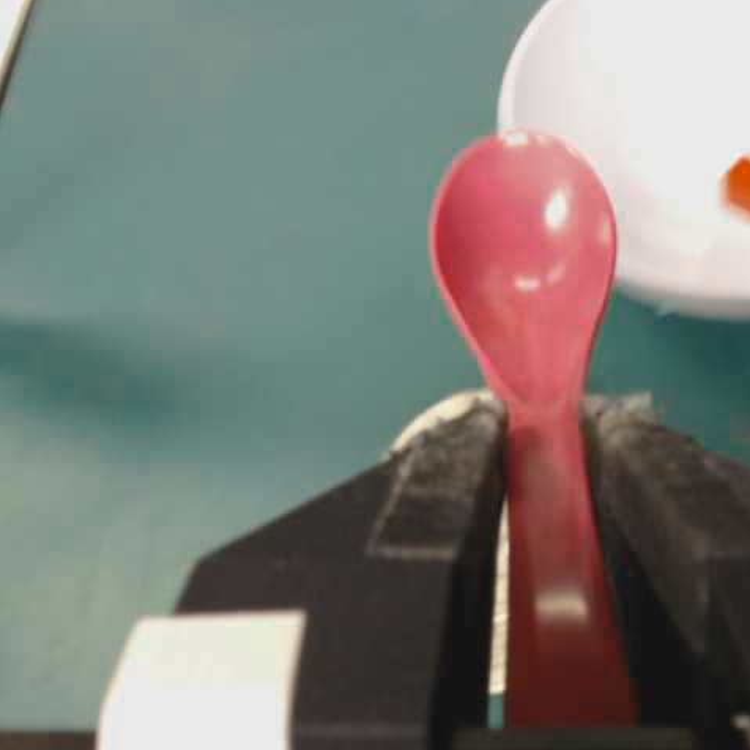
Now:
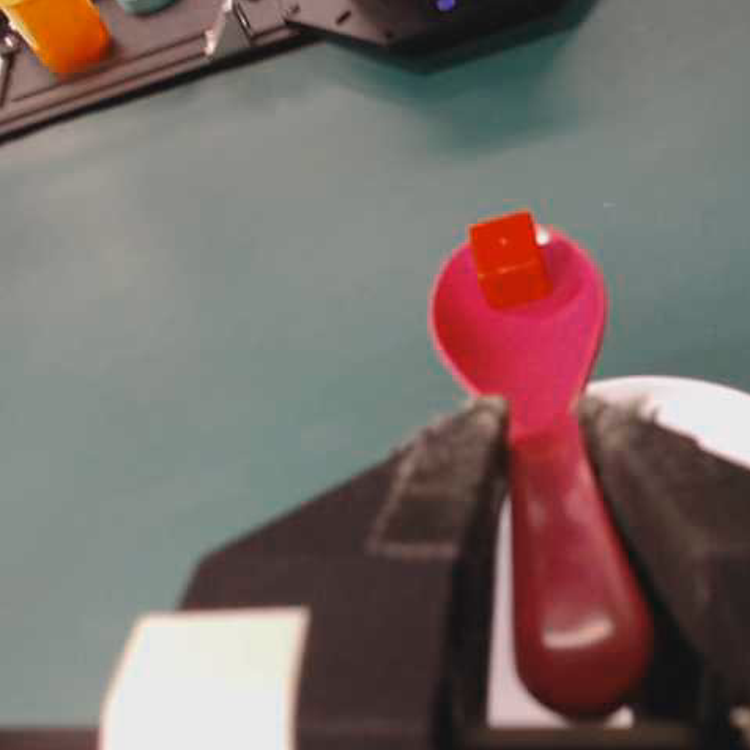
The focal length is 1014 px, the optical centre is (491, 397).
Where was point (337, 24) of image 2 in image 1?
out of view
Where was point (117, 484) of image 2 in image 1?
[230, 25]
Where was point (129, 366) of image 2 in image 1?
out of view
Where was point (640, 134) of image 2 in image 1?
out of view
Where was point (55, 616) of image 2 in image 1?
[160, 126]
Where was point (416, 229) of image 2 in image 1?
out of view
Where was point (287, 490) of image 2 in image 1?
[396, 45]
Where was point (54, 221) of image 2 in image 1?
out of view
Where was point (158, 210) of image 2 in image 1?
out of view
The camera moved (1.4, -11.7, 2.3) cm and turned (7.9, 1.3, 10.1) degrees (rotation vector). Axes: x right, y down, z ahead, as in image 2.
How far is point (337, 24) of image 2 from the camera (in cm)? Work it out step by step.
In image 1: out of view, so can't triangulate
Estimated depth ~ 55.4 cm
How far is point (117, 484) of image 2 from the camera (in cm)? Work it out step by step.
In image 1: (230, 25)
Lens distortion: small
With the camera's turn undone = (230, 25) rotated by (-7.9, -1.3, -10.1) degrees = (168, 225)
Disparity in y = 225 - 484 = -259 px
Pixels from centre = 225 - 397 = -172 px
Depth = (focal length * move down - pixels from centre * move ahead) / disparity = (1014 * (-11.7) - (-172) * 2.3) / (-259) = (-11863.8 - (-395.6)) / (-259) = -11468.2 / (-259) = 44.3 cm
